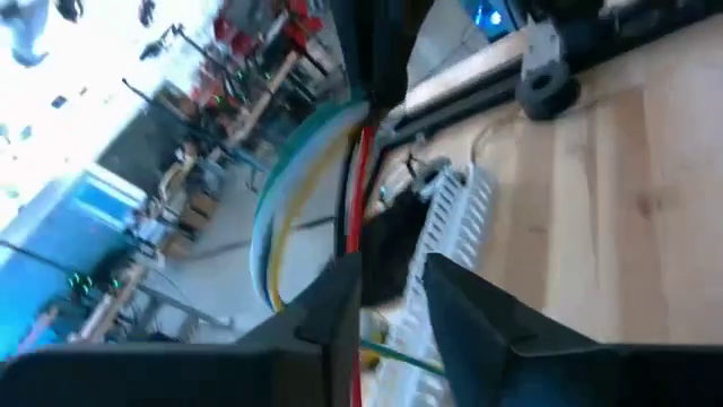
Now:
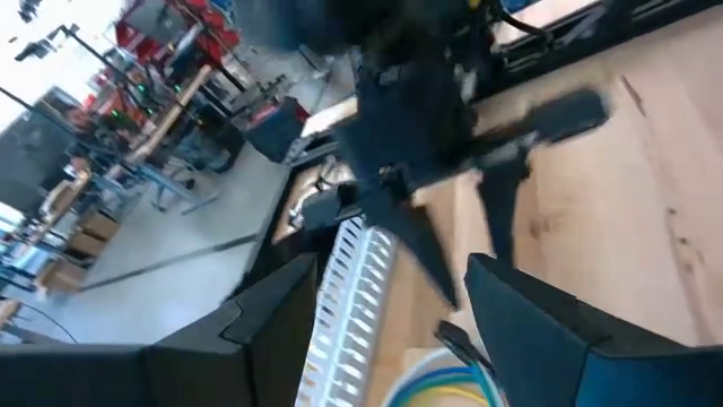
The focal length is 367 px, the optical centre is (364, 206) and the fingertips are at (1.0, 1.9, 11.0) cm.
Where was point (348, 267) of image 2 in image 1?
[439, 240]
